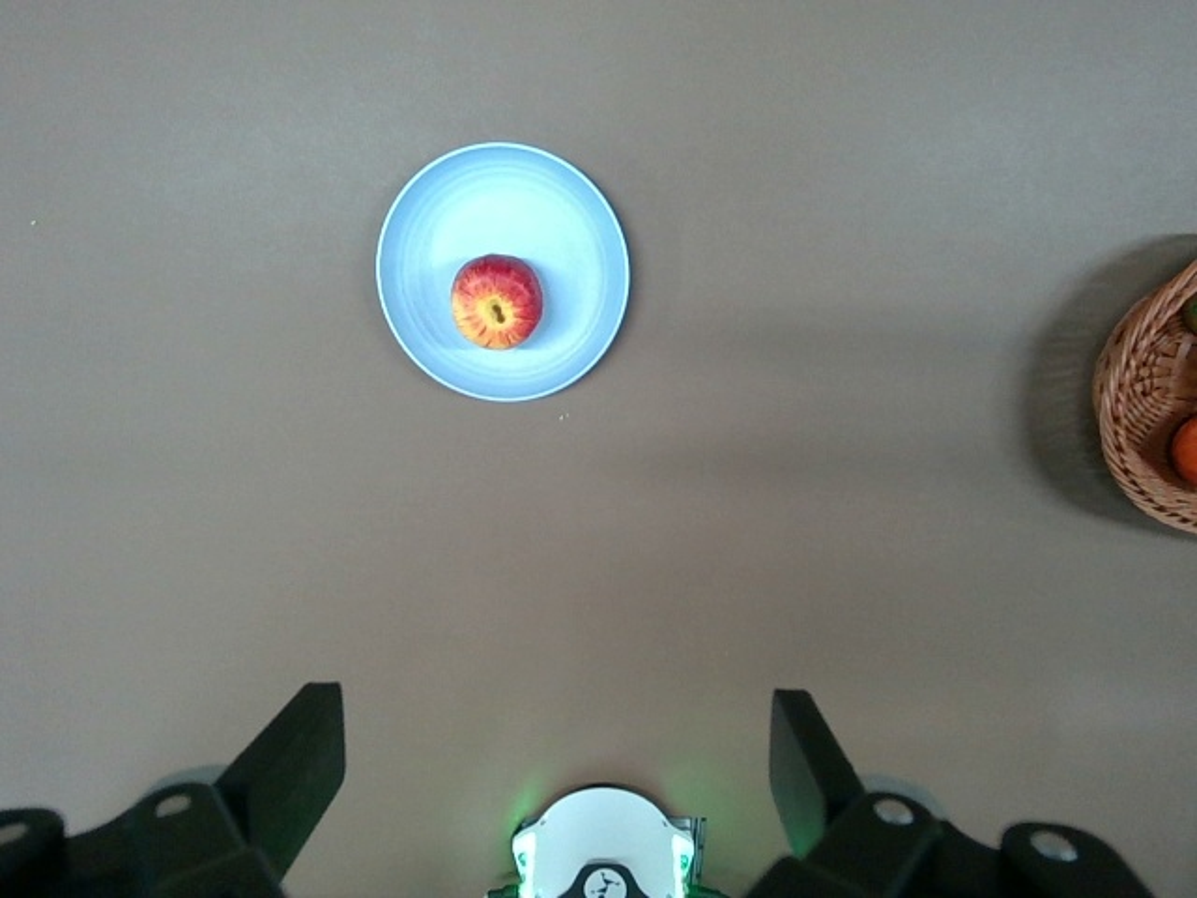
If the robot must push one through a tight opening, which is the riskier choice, the apple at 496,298 or the blue plate at 489,197?

the blue plate

Is it a mistake to try to cover the blue plate at 489,197 with a cloth cut exactly to the outline of the apple?

yes

